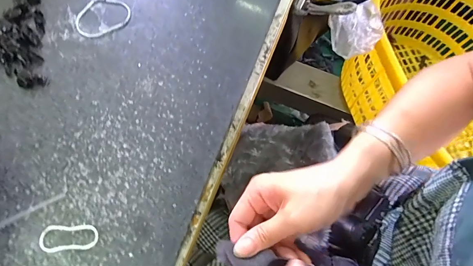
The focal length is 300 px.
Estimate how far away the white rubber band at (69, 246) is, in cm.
26.6
